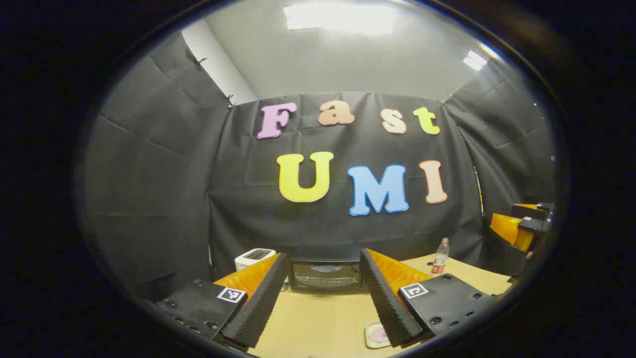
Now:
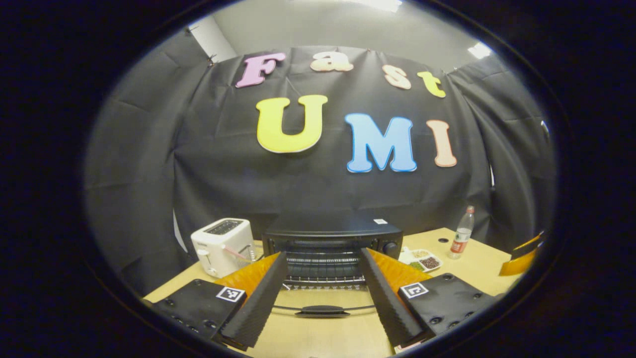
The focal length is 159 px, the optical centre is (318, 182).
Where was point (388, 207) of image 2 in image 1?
[384, 240]
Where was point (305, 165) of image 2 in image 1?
[317, 210]
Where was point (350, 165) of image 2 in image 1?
[352, 210]
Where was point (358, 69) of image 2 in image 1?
[359, 118]
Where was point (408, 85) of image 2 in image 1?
[404, 129]
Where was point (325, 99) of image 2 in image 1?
[331, 156]
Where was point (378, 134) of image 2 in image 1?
[375, 182]
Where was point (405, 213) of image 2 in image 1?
[398, 244]
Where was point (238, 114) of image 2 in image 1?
[262, 165]
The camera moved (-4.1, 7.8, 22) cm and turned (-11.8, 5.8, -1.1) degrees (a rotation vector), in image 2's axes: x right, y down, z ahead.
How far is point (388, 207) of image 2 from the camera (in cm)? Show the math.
In image 1: (384, 240)
Lens distortion: too large to triangulate
Depth by eye ≈ 68.0 cm
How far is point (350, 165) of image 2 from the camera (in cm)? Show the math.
In image 1: (352, 210)
Lens distortion: small
With the camera's turn undone = (352, 210) rotated by (11.8, -5.8, 1.1) degrees = (335, 177)
Parallax in x = 335 - 350 = -15 px
Pixels from centre = 335 - 318 = 17 px
Depth = (focal length × move right - pixels from centre × move ahead) / parallax = (159 × (-4.1) - 17 × 22) / (-15) = (-651.9 - 374) / (-15) = -1025.9 / (-15) = 68.4 cm
